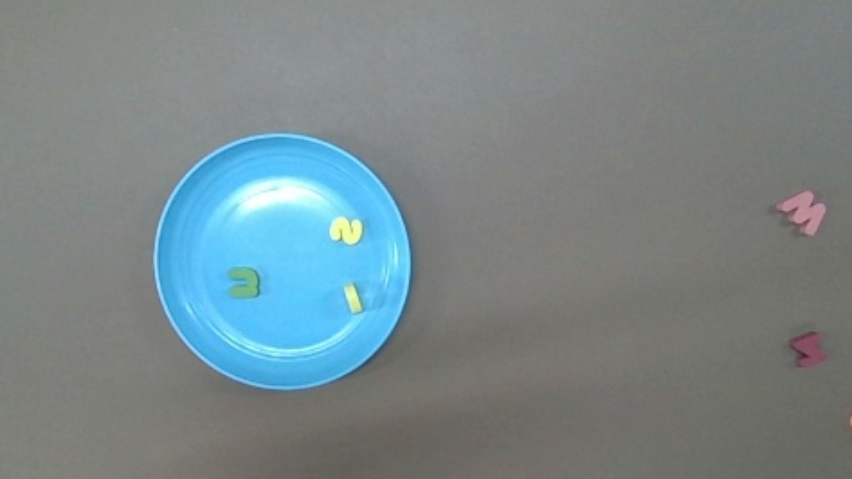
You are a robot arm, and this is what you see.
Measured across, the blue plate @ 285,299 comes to 19.6 cm.
